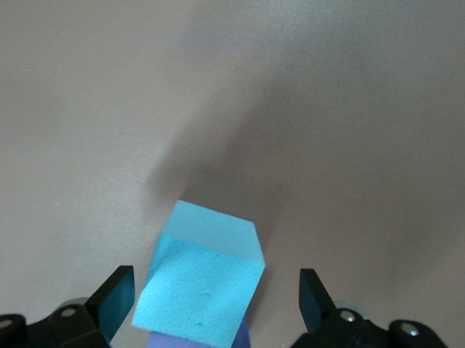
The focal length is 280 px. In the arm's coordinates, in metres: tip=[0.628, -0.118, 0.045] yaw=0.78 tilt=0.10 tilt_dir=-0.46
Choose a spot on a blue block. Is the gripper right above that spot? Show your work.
Blue block: at (207, 266)
Going straight down, the gripper lands at: (217, 283)
Error right in the image ≈ -0.004 m
Error up in the image ≈ 0.017 m
Image right, in the arm's axes = (cos(yaw), sin(yaw)) = (cos(0.78), sin(0.78)) = (0.711, 0.703)
Image up, in the arm's axes = (-sin(yaw), cos(yaw)) = (-0.703, 0.711)
Move = error right × image right + error up × image up = -0.004 × (0.711, 0.703) + 0.017 × (-0.703, 0.711) = (-0.015, 0.009) m
New position = tip + move = (0.628, -0.118) + (-0.015, 0.009) = (0.613, -0.109) m
Distance to move = √((-0.015)² + 0.009²) = 0.017 m
Lined up (within 0.02 m)? 0.017 < 0.02, so yes
